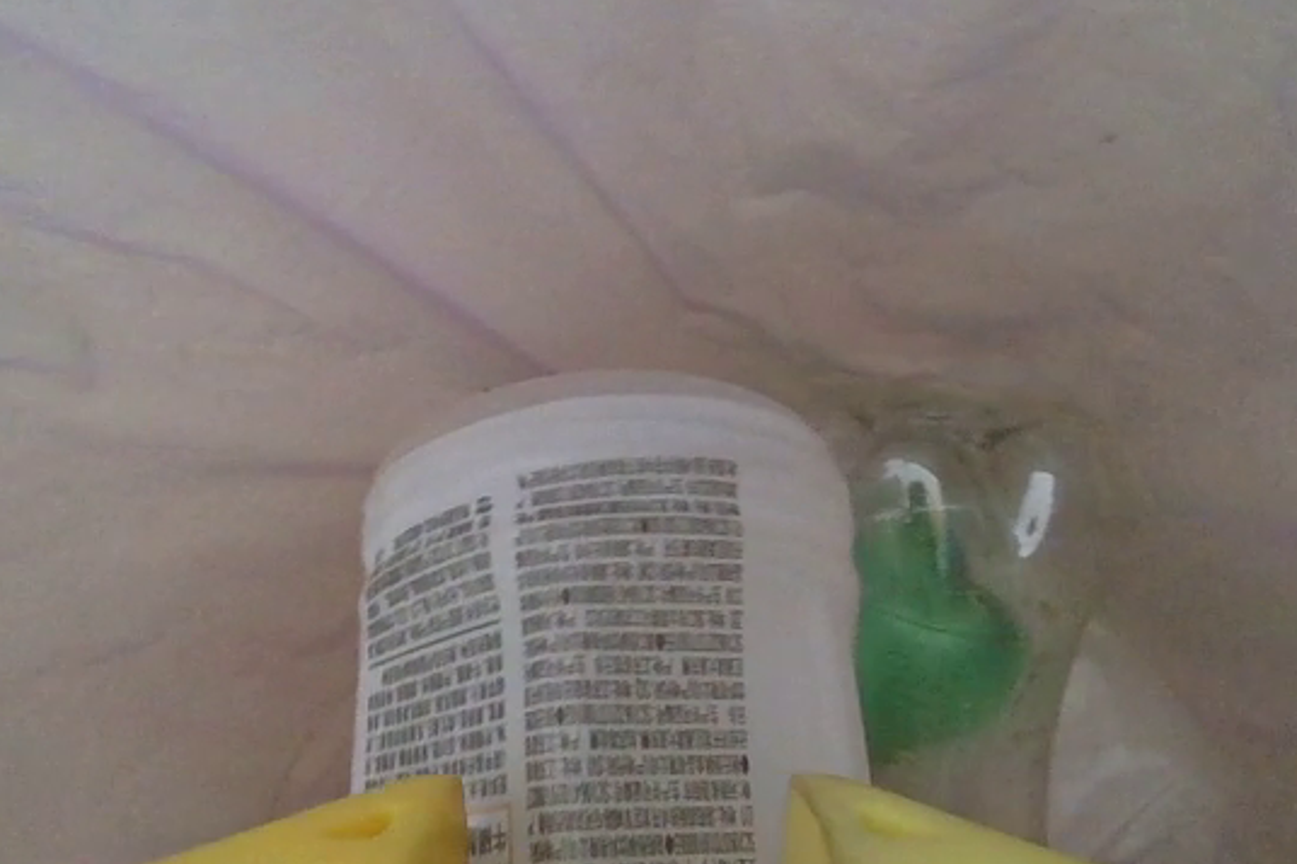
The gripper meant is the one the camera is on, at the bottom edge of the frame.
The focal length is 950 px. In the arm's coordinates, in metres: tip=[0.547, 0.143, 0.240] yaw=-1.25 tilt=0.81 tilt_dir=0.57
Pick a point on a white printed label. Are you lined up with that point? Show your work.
White printed label: pixel (606, 630)
Going straight down, the gripper lands at: (626, 824)
Gap right in the picture ≈ -0.001 m
Gap up in the picture ≈ 0.018 m
Picture right, in the arm's axes = (cos(yaw), sin(yaw)) = (cos(-1.25), sin(-1.25)) = (0.315, -0.949)
Picture up, in the arm's axes = (-sin(yaw), cos(yaw)) = (0.949, 0.315)
Move = gap right * picture right + gap up * picture up = -0.001 * (0.315, -0.949) + 0.018 * (0.949, 0.315) = (0.017, 0.007) m
Goal = tip + move = (0.547, 0.143) + (0.017, 0.007) = (0.564, 0.150) m
Length of the move = sqrt(0.017^2 + 0.007^2) = 0.018 m
Lined up (within 0.02 m)? 0.018 < 0.02, so yes
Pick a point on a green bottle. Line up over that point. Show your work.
Green bottle: pixel (937, 630)
Going straight down, the gripper lands at: (626, 824)
Gap right in the picture ≈ 0.035 m
Gap up in the picture ≈ 0.028 m
Picture right, in the arm's axes = (cos(yaw), sin(yaw)) = (cos(-1.25), sin(-1.25)) = (0.315, -0.949)
Picture up, in the arm's axes = (-sin(yaw), cos(yaw)) = (0.949, 0.315)
Move = gap right * picture right + gap up * picture up = 0.035 * (0.315, -0.949) + 0.028 * (0.949, 0.315) = (0.038, -0.024) m
Goal = tip + move = (0.547, 0.143) + (0.038, -0.024) = (0.585, 0.119) m
Length of the move = sqrt(0.038^2 + (-0.024)^2) = 0.045 m
Already lined up (within 0.02 m)? 0.045 >= 0.02, so no
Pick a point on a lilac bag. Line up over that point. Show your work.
Lilac bag: pixel (327, 194)
Going straight down, the gripper lands at: (626, 824)
Gap right in the picture ≈ -0.034 m
Gap up in the picture ≈ 0.070 m
Picture right, in the arm's axes = (cos(yaw), sin(yaw)) = (cos(-1.25), sin(-1.25)) = (0.315, -0.949)
Picture up, in the arm's axes = (-sin(yaw), cos(yaw)) = (0.949, 0.315)
Move = gap right * picture right + gap up * picture up = -0.034 * (0.315, -0.949) + 0.070 * (0.949, 0.315) = (0.056, 0.054) m
Goal = tip + move = (0.547, 0.143) + (0.056, 0.054) = (0.603, 0.197) m
Length of the move = sqrt(0.056^2 + 0.054^2) = 0.078 m
Already lined up (within 0.02 m)? 0.078 >= 0.02, so no
